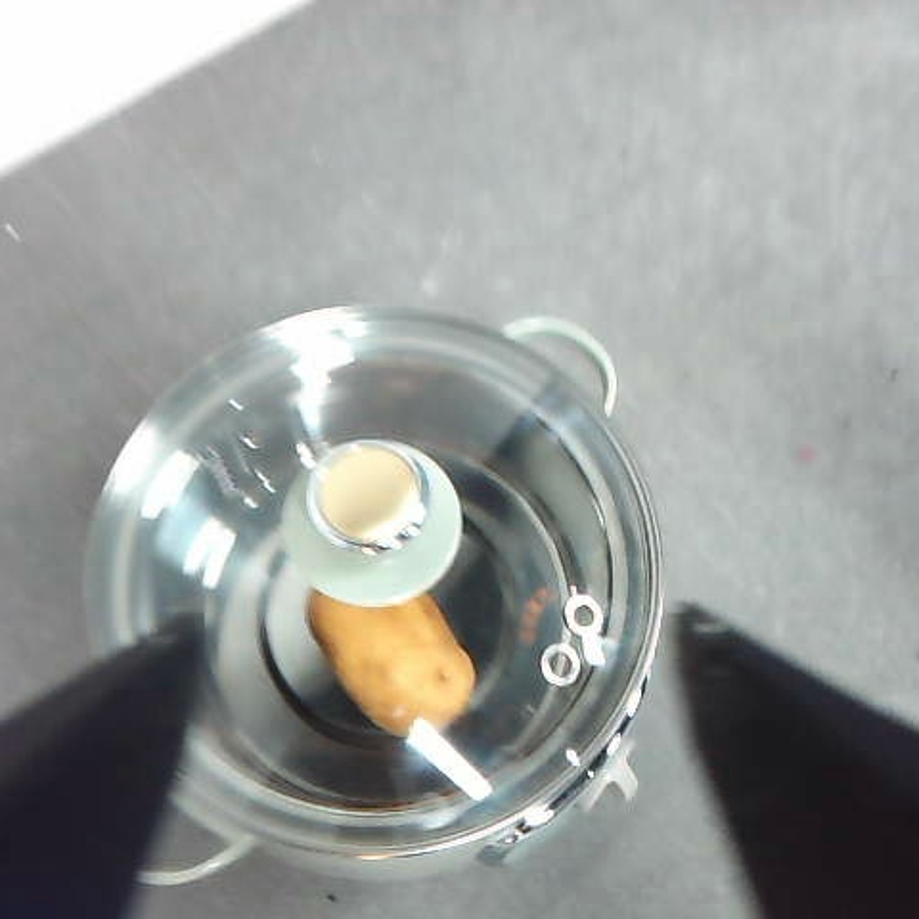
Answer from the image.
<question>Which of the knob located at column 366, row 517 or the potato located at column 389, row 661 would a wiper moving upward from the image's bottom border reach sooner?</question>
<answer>the potato</answer>
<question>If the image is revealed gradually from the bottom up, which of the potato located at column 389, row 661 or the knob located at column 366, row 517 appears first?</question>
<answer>the potato</answer>
